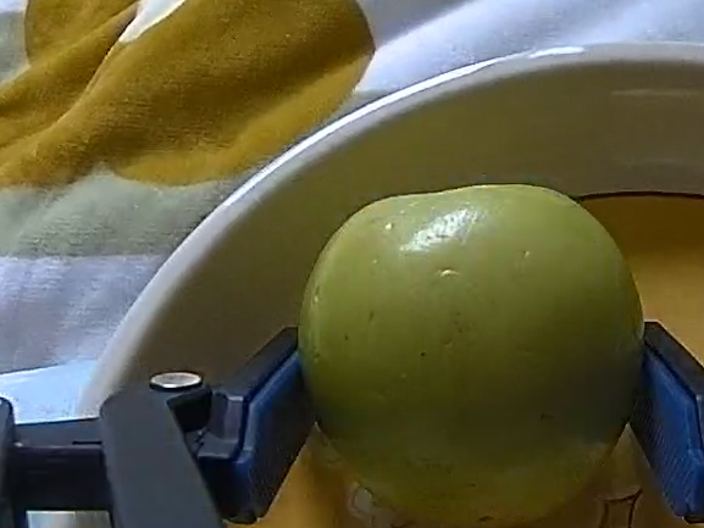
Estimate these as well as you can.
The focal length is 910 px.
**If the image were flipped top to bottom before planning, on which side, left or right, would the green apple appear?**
right

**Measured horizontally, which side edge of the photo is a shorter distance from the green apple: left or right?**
right

